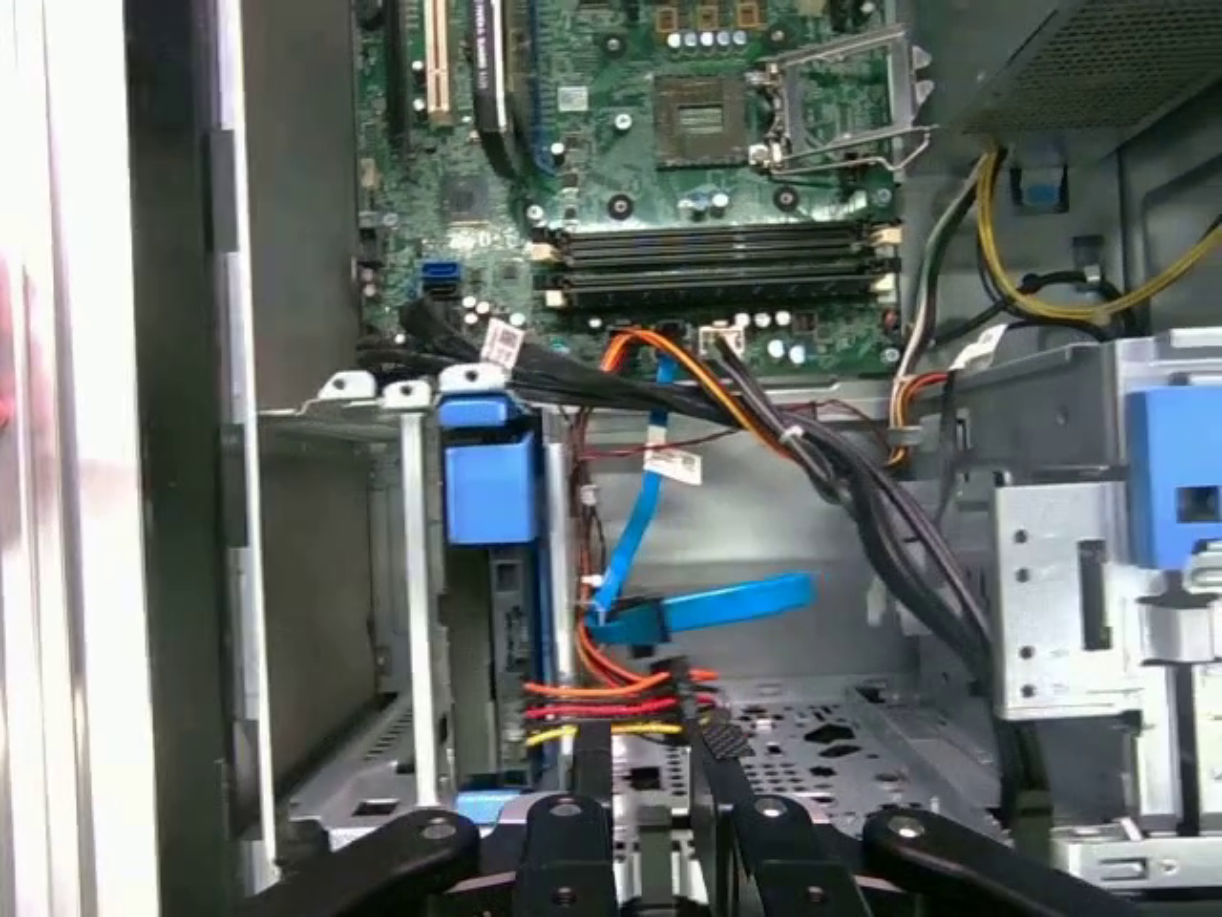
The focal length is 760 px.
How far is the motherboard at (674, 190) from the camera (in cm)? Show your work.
Actual size ≈ 24.5 cm
Endpoints: (359, 190), (896, 190)
Size in pixels = 896 - 359 = 537 px
Distance = focal length × actual size / size in pixels = 760 × 24.5 / 537 = 34.7 cm
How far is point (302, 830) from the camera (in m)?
0.20
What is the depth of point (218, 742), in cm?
18.8
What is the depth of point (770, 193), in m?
0.34
